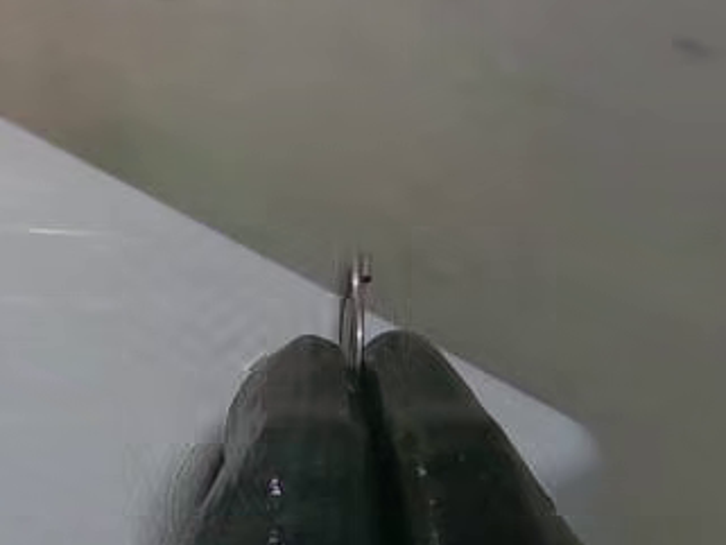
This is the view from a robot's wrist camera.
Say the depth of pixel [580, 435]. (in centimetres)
30.7 cm.
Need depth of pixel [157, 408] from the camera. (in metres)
0.319 m.
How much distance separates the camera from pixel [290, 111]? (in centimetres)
81.7 cm.
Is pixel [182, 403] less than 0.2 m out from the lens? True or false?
False.
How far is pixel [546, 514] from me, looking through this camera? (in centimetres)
6.8 cm.
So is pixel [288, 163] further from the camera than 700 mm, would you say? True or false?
True.
